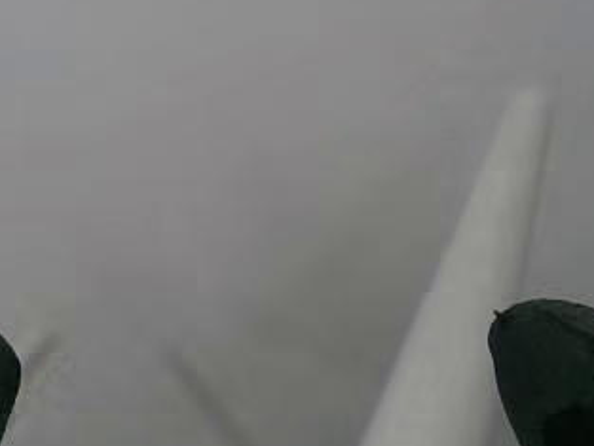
How far into the scene is the spot at pixel (574,418), counting from the camera? The distance from the camera to the spot at pixel (574,418) comes out to 81 millimetres.
depth from camera for the spot at pixel (539,427) The camera is separated from the spot at pixel (539,427) by 86 millimetres.
Please tell me the depth of the spot at pixel (522,321) as seen from the camera. The depth of the spot at pixel (522,321) is 96 millimetres.
Say the depth of the spot at pixel (505,352). The spot at pixel (505,352) is at a depth of 97 millimetres.
Distance from the spot at pixel (505,352) to the spot at pixel (574,418)? The Euclidean distance from the spot at pixel (574,418) to the spot at pixel (505,352) measures 17 millimetres.
